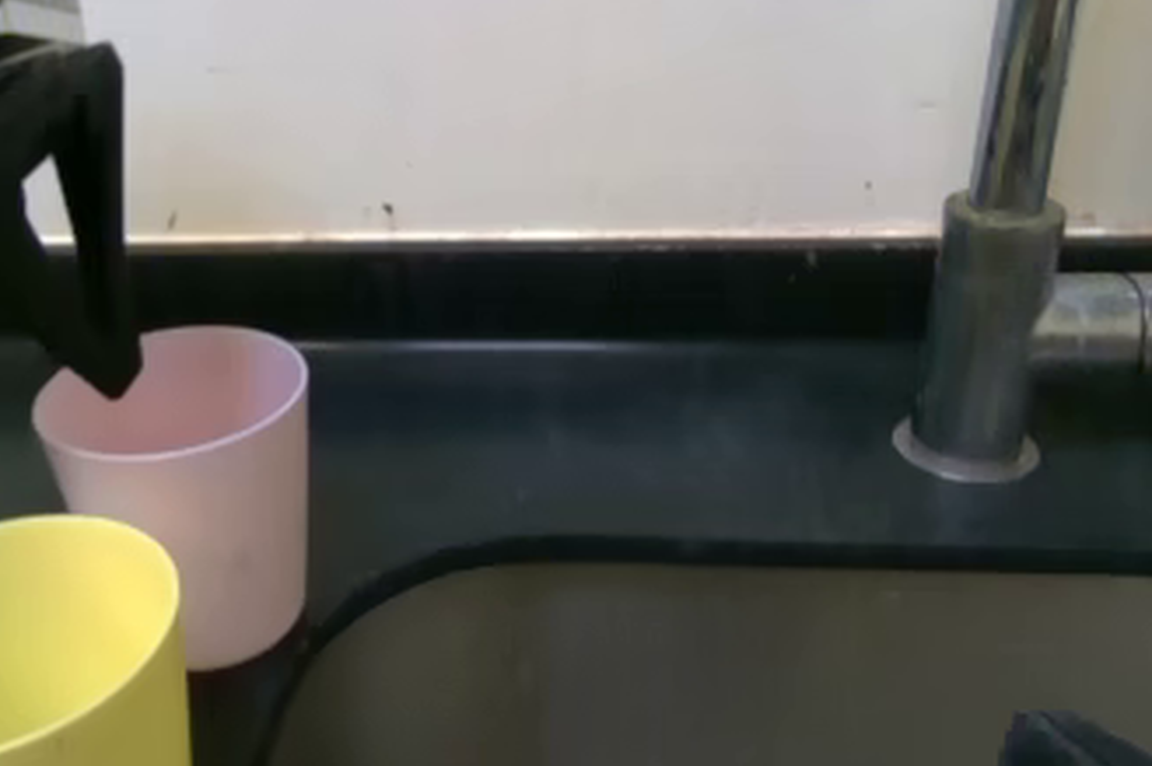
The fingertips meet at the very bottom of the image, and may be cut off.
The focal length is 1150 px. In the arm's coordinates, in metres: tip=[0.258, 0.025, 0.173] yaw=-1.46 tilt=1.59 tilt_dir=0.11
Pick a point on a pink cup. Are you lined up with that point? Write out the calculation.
Pink cup: at (194, 491)
Going straight down, the gripper lands: below the image
Offset right in the image: about -0.075 m
Offset up in the image: about 0.176 m
Image right, in the arm's axes = (cos(yaw), sin(yaw)) = (cos(-1.46), sin(-1.46)) = (0.111, -0.994)
Image up, in the arm's axes = (-sin(yaw), cos(yaw)) = (0.994, 0.111)
Move = offset right * image right + offset up * image up = -0.075 * (0.111, -0.994) + 0.176 * (0.994, 0.111) = (0.167, 0.094) m
Target = tip + move = (0.258, 0.025) + (0.167, 0.094) = (0.425, 0.119) m
Length of the move = sqrt(0.167^2 + 0.094^2) = 0.192 m
Lined up (within 0.02 m)? 0.192 >= 0.02, so no
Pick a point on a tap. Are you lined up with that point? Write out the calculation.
Tap: at (1038, 89)
Going straight down, the gripper lands: below the image
Offset right in the image: about 0.174 m
Offset up in the image: about 0.269 m
Image right, in the arm's axes = (cos(yaw), sin(yaw)) = (cos(-1.46), sin(-1.46)) = (0.111, -0.994)
Image up, in the arm's axes = (-sin(yaw), cos(yaw)) = (0.994, 0.111)
Move = offset right * image right + offset up * image up = 0.174 * (0.111, -0.994) + 0.269 * (0.994, 0.111) = (0.287, -0.143) m
Target = tip + move = (0.258, 0.025) + (0.287, -0.143) = (0.545, -0.118) m
Length of the move = sqrt(0.287^2 + (-0.143)^2) = 0.321 m
Lined up (within 0.02 m)? 0.321 >= 0.02, so no
